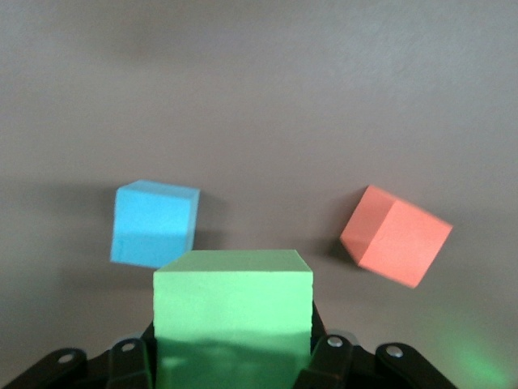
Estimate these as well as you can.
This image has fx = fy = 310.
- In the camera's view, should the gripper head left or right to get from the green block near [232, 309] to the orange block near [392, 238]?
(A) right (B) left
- A
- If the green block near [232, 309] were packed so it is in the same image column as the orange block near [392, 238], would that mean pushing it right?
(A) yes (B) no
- A
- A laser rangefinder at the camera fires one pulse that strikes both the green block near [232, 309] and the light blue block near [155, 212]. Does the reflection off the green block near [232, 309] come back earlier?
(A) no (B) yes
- B
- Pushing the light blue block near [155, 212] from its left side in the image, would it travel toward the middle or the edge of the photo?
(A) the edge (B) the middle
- B
